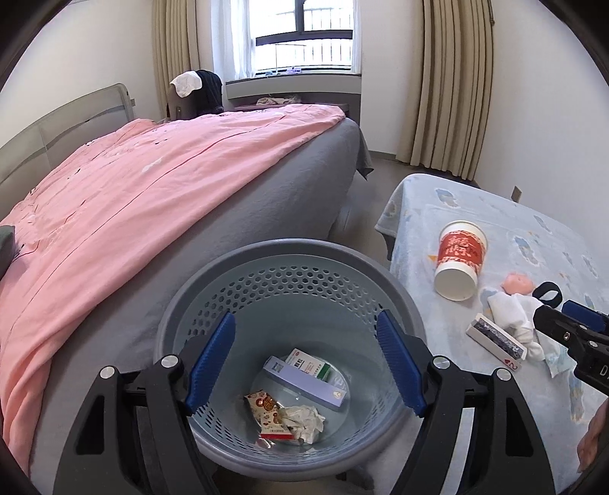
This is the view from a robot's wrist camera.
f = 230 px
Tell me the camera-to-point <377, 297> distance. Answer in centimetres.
26.5 centimetres

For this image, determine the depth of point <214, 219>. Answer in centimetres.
32.8 centimetres

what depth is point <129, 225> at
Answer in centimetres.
25.1 centimetres

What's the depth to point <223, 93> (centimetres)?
195.5 centimetres

